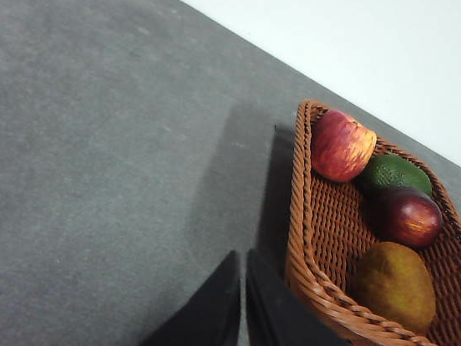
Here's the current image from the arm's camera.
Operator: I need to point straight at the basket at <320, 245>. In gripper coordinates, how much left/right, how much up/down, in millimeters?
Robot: Right 65 mm and down 105 mm.
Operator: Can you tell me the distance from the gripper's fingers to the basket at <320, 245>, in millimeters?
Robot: Roughly 219 mm.
